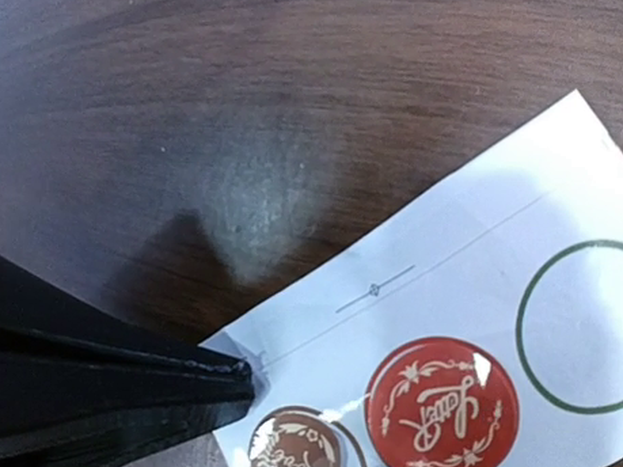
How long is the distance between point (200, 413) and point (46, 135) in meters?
0.135

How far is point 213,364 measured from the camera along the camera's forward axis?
94 mm

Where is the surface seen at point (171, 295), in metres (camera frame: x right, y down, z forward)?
(-0.039, 0.017, 0.122)

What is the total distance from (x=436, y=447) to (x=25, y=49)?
235mm

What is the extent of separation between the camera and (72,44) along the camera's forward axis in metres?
0.162

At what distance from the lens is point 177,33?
0.133 meters

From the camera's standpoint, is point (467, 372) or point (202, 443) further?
point (202, 443)

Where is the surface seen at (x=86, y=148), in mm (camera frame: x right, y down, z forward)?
(-79, -31, 147)

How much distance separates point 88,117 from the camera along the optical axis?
0.488 feet

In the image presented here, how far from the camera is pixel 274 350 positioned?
10.6cm

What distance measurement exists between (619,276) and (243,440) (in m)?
0.095

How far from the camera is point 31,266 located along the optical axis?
15.9 cm

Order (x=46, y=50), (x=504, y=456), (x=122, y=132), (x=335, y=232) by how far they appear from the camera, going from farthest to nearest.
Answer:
(x=46, y=50)
(x=122, y=132)
(x=335, y=232)
(x=504, y=456)

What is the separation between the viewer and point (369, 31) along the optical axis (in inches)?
4.08

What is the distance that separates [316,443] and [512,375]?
47 millimetres

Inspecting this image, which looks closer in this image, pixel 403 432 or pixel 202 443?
pixel 403 432

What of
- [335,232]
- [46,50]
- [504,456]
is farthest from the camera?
[46,50]

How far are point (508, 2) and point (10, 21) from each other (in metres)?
0.246

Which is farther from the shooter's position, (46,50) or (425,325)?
(46,50)

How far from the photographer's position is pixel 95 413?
69 mm

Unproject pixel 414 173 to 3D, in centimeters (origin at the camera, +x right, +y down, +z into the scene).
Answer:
(2.2, -1.3, 9.6)

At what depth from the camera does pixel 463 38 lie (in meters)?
0.093

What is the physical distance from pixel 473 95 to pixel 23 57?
0.203 m
